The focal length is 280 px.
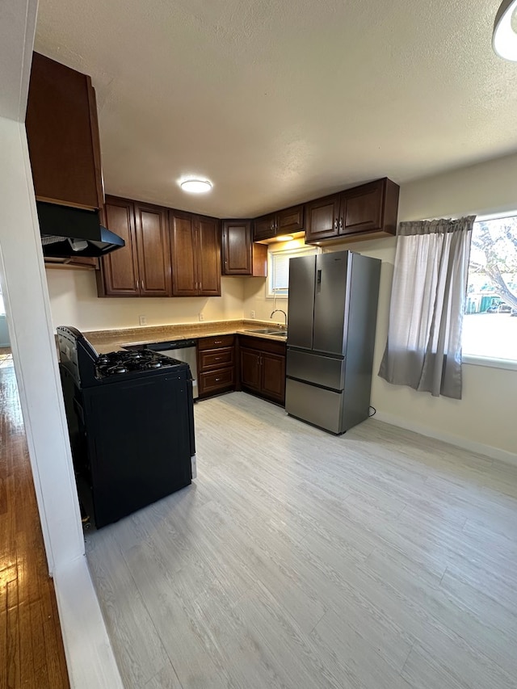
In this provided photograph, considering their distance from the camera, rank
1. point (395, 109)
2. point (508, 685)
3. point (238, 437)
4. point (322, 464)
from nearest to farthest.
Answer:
point (508, 685) → point (395, 109) → point (322, 464) → point (238, 437)

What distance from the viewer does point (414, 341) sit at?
2.78 m

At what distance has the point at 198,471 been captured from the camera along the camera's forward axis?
225cm

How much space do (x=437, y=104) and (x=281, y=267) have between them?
265 centimetres

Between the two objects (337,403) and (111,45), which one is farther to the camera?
(337,403)

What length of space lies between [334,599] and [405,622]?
30cm

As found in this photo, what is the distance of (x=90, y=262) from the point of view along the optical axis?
254 centimetres

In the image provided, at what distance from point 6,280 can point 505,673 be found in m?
2.45

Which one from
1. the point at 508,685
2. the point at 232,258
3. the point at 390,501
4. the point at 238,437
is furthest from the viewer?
the point at 232,258

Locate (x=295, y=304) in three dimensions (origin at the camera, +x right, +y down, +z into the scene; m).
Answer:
(0.40, -0.44, 3.01)

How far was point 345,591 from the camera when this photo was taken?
133cm

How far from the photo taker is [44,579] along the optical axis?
1.38m

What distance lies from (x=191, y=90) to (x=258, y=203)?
1.93m

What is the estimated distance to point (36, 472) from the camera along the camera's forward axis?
4.22 feet

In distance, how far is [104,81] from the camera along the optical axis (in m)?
1.39

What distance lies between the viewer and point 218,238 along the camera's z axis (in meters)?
3.97

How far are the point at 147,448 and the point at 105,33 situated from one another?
2052 mm

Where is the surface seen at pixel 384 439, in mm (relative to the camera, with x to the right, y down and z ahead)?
(1252, 944, 2758)

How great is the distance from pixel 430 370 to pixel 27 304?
10.1ft

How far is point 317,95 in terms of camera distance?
1.50 meters

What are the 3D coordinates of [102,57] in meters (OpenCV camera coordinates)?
(-0.70, -1.29, 1.25)

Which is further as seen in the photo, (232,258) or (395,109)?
(232,258)

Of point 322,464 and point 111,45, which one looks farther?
point 322,464
